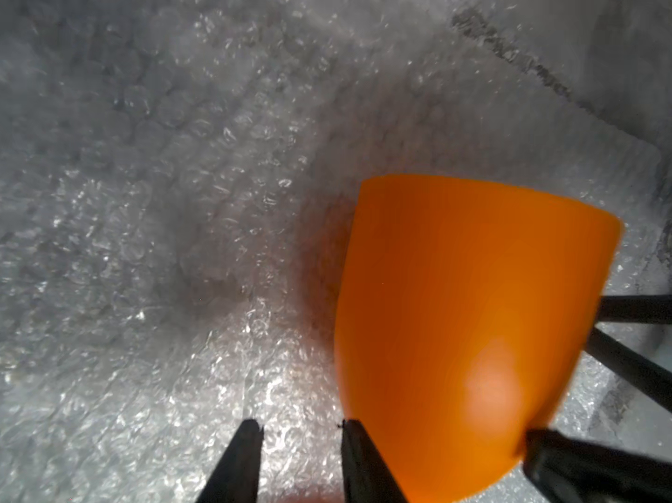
In the gripper's frame, where vertically is the bubble wrap sheet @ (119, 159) compared with the gripper's line of pointing, in centimetres?

Should be 6.9 cm up.

How far does the hand need to go straight ahead to be even with the bubble wrap sheet, in centimetres?

5.6 cm forward.

What's the forward offset of the orange tube @ (476, 264) from the fingertips along the tool axis, in centimetres?

Roughly 1.7 cm ahead of the tips.

Find the gripper displacement, left-right and up-down in the camera view, that aligns it with the orange tube @ (476, 264). In centimetres, please.

4.8 cm to the right and 4.9 cm up.

